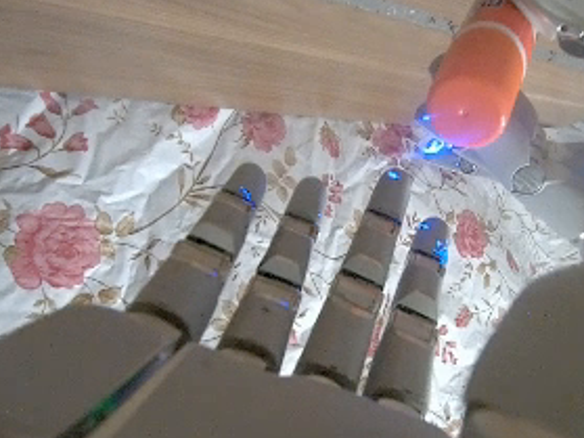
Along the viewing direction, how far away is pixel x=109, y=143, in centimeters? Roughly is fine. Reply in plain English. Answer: 54 centimetres or so.
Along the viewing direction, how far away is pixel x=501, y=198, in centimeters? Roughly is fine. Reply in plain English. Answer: 84 centimetres or so.
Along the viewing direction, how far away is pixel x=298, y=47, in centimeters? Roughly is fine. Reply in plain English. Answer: 46 centimetres or so.
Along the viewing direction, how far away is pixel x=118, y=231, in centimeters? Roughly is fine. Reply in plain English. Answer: 53 centimetres or so.
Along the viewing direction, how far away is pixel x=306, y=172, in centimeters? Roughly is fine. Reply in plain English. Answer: 64 centimetres or so.
